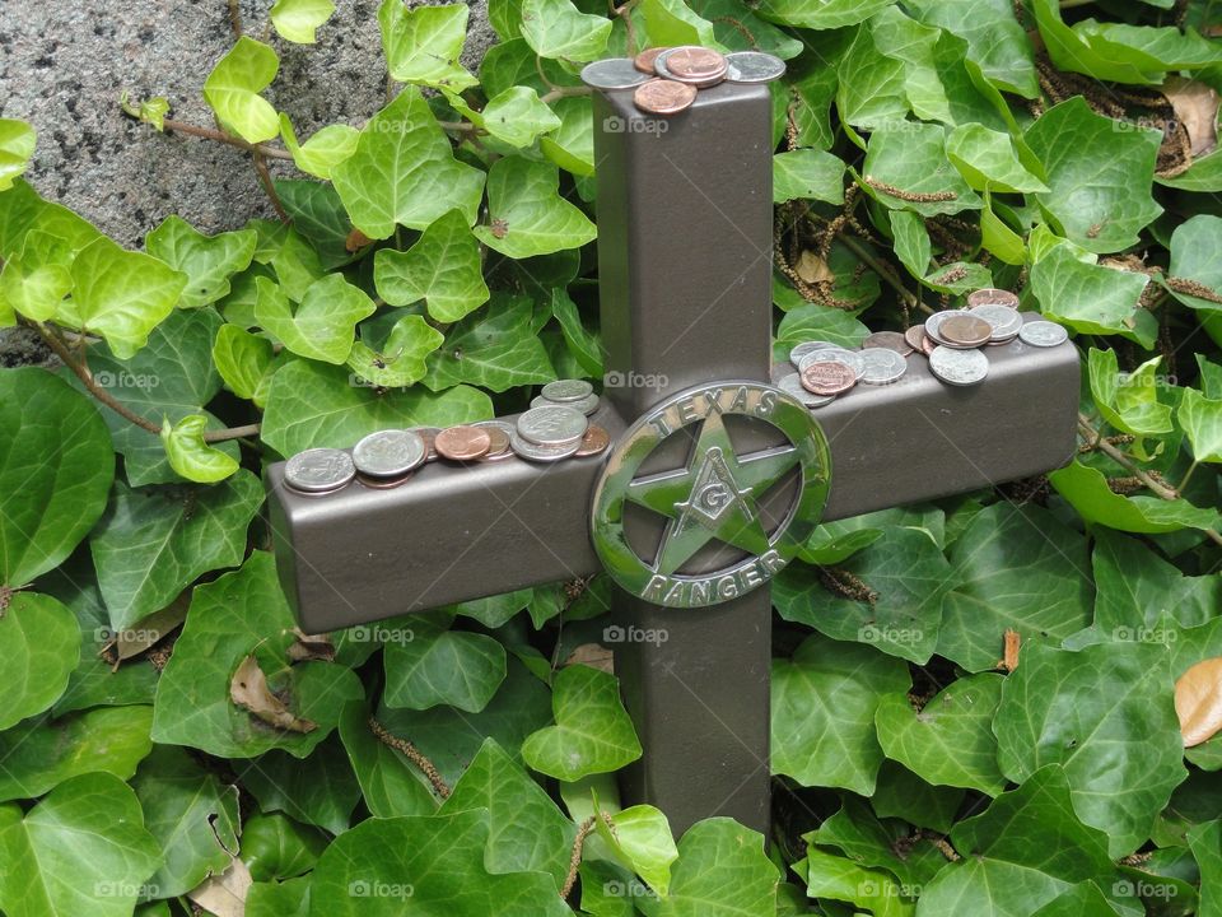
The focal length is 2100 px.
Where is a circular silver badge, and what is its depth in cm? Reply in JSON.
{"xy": [710, 494], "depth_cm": 67.7}
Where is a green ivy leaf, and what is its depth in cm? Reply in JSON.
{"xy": [353, 409], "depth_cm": 74.7}
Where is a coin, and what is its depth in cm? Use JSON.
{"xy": [390, 454], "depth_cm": 65.2}
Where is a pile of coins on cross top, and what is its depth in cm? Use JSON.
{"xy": [460, 443], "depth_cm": 65.7}
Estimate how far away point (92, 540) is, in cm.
74.4
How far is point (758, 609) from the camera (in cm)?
71.5
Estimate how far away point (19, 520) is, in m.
0.733
